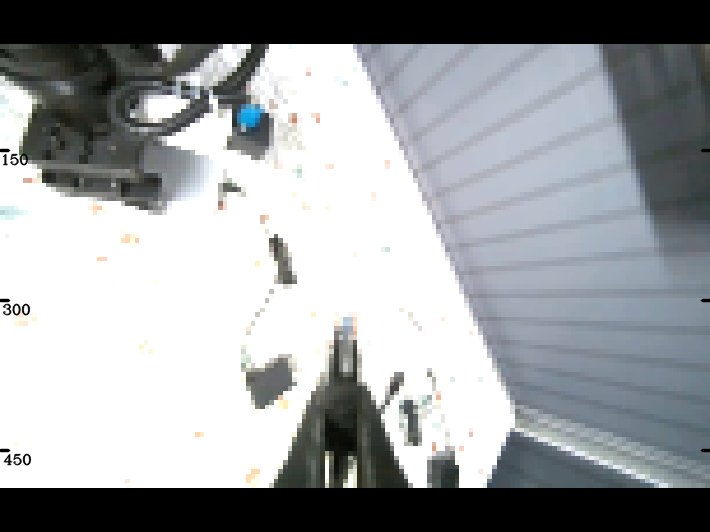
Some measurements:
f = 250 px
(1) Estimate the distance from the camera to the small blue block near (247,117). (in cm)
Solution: around 20.1 cm
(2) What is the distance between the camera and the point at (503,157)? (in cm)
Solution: around 39.6 cm
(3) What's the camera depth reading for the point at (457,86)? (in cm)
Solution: around 39.7 cm
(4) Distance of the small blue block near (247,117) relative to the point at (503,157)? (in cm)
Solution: around 38.8 cm
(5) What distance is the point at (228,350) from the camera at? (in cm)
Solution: around 28.8 cm
